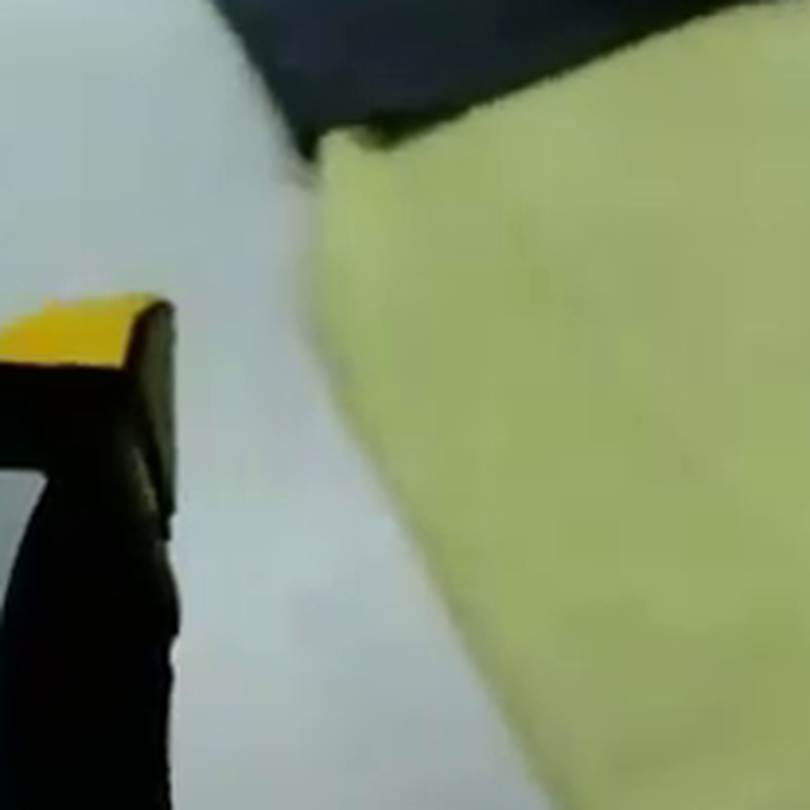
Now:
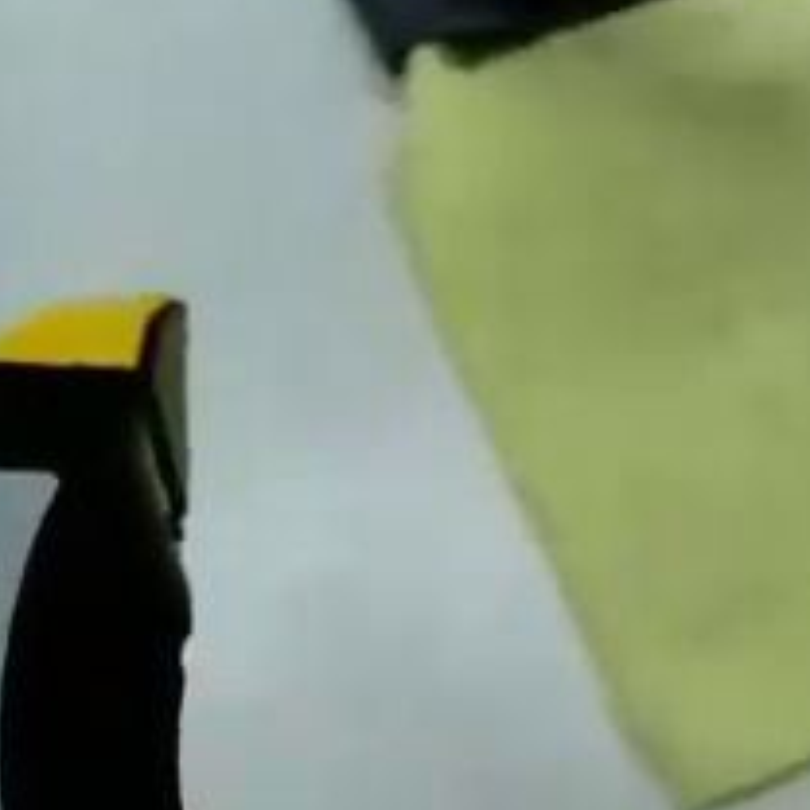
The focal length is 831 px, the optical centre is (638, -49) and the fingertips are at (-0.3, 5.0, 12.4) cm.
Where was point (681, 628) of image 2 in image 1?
[634, 750]
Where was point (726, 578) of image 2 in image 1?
[678, 696]
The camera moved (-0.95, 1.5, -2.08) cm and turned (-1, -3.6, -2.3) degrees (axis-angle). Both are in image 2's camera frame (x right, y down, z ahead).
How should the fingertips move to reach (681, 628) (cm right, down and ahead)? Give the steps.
Same point in image 1: (634, 750)
Lens distortion: too large to triangulate
Depth by eye ≈ 13.5 cm
Right of the camera ≈ 0.9 cm
Down from the camera ≈ 14.7 cm
Offset = (right, down, depth) - fingertips = (0.9, 14.7, 13.5) - (-0.3, 5.0, 12.4) = (1.2, 9.7, 1.1) cm
Would closing now pinch that exact spot? no
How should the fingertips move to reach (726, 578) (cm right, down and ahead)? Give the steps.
Same point in image 1: (678, 696)
Lens distortion: too large to triangulate
Depth by eye ≈ 14.7 cm
Right of the camera ≈ 2.0 cm
Down from the camera ≈ 14.1 cm
Offset = (right, down, depth) - fingertips = (2.0, 14.1, 14.7) - (-0.3, 5.0, 12.4) = (2.3, 9.1, 2.3) cm
Would closing now pinch that exact spot? no
